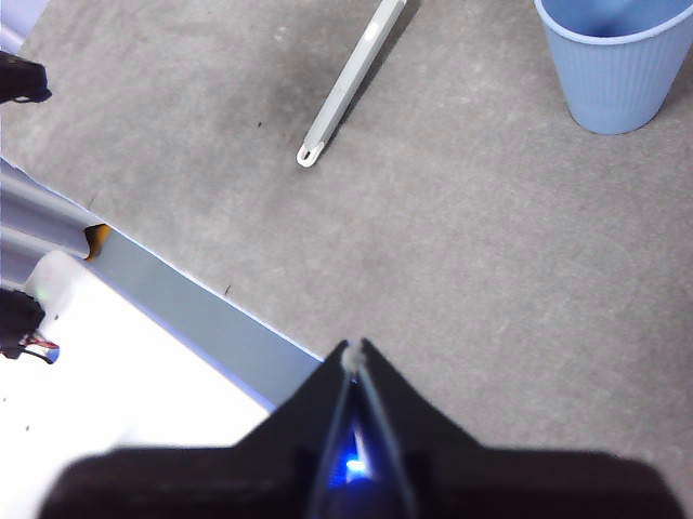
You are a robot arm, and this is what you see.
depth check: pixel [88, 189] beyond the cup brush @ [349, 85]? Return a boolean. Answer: true
